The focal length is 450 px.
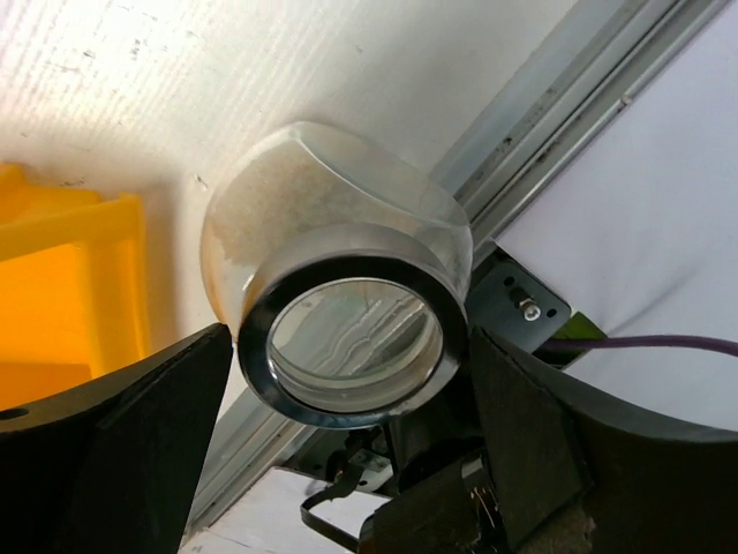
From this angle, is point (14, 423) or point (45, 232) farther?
point (45, 232)

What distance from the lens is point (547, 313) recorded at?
0.892 feet

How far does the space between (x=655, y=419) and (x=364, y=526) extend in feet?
0.512

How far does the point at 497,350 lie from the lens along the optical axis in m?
0.116

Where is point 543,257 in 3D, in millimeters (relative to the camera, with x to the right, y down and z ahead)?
(98, -14, 252)

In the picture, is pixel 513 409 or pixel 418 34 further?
pixel 418 34

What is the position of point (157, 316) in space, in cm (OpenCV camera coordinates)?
(-11.1, 1.7, 23.5)

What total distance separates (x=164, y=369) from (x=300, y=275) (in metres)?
0.039

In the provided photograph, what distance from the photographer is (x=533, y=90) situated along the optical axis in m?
0.220

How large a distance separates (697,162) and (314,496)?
12.38 inches

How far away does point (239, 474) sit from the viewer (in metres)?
0.318

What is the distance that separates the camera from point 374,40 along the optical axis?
18.4 cm

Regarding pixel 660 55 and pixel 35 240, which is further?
pixel 660 55

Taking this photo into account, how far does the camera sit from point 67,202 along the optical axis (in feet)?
0.614

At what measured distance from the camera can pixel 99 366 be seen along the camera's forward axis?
19.5 centimetres

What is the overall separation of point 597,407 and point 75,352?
0.250 meters

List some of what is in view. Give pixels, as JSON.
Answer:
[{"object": "silver-rimmed glass jar", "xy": [346, 312]}]

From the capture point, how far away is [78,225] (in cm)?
15.9
